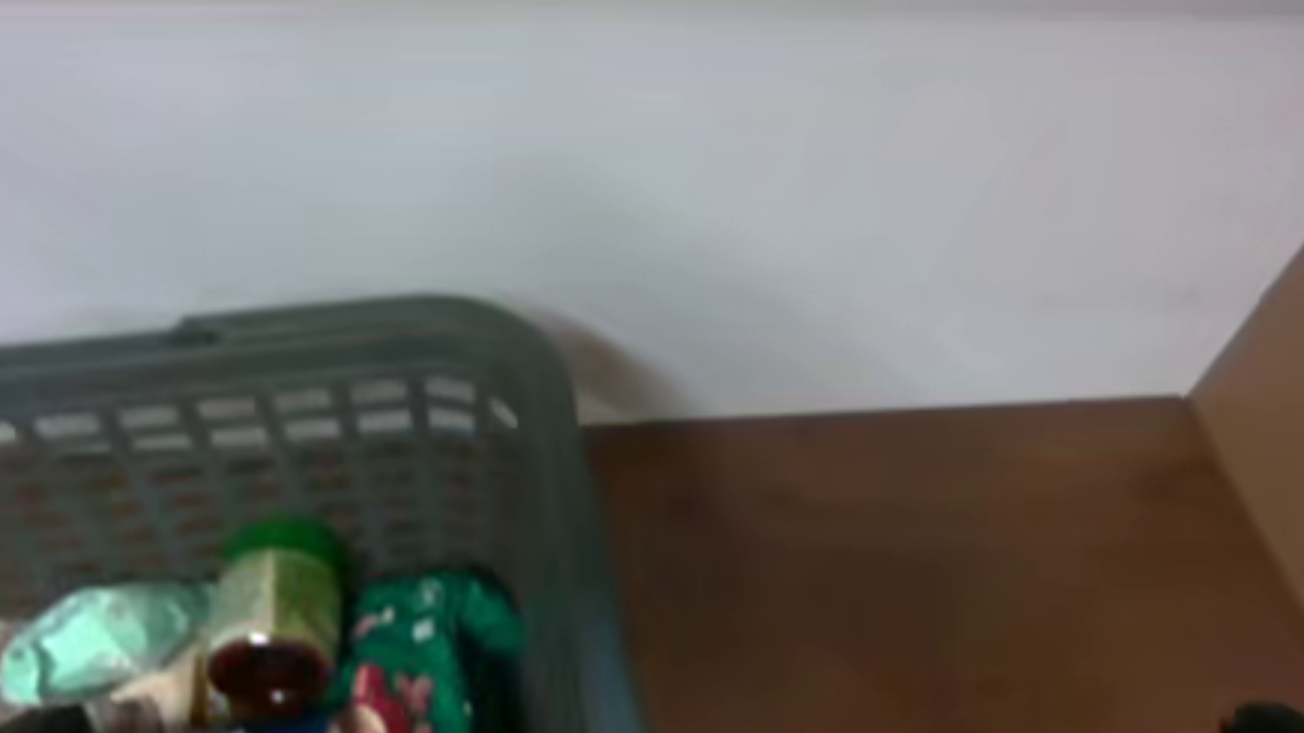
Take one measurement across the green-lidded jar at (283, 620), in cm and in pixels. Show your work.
True size: about 6.3 cm
Endpoints: (214, 610), (338, 628)
Apparent size = sqrt((338 - 214)^2 + (628 - 610)^2) = 125 px
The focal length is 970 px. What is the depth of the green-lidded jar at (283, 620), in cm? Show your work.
Distance from the camera = focal length * true size / apparent size = 970 * 6.3 / 125 = 48.9 cm
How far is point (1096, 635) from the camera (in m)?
0.704
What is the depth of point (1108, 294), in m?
0.740
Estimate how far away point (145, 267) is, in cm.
61.2
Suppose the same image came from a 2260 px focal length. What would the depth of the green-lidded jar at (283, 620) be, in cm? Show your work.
Distance from the camera = focal length * true size / apparent size = 2260 * 6.3 / 125 = 113.9 cm
